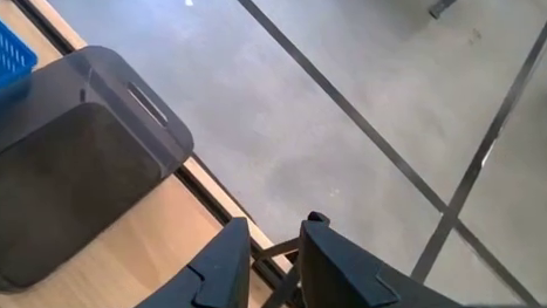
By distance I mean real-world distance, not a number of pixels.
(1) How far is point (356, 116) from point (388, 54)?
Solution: ~2.0 ft
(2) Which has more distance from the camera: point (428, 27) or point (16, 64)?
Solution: point (428, 27)
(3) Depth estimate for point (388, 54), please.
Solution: ~7.8 ft
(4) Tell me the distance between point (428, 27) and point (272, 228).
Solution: ~6.5 ft
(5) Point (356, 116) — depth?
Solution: ~6.6 ft
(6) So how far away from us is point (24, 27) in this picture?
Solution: ~1.3 ft
